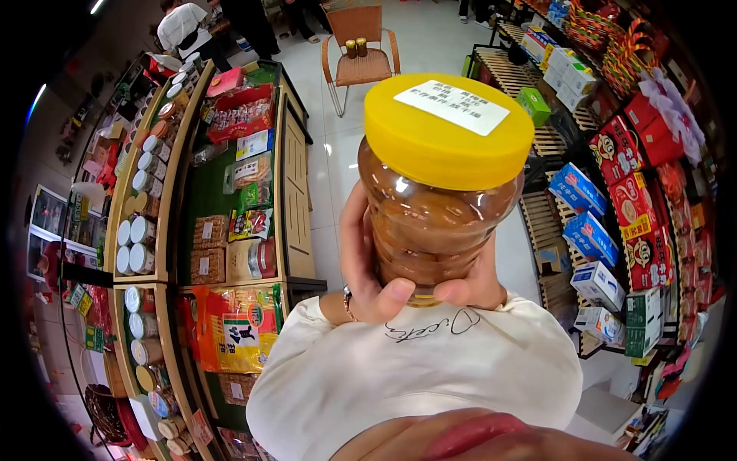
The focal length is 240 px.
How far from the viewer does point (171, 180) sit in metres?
0.623

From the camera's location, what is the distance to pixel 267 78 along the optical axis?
1.284 meters

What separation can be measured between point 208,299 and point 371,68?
69.60 inches

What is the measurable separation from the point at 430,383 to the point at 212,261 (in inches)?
41.74

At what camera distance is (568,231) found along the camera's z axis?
3.216 ft

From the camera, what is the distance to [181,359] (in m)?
0.523

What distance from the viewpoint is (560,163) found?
113.2cm

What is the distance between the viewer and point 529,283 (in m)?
1.452

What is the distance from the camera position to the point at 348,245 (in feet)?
0.579

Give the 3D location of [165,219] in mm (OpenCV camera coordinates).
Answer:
(-744, -43, 588)

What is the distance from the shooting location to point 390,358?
242 mm

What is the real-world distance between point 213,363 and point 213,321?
0.206 metres

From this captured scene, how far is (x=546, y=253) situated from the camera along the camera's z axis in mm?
1222

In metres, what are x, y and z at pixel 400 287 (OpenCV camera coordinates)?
(0.016, 0.035, 0.144)

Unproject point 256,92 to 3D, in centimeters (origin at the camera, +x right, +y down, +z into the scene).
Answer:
(-70.6, -83.4, 110.8)
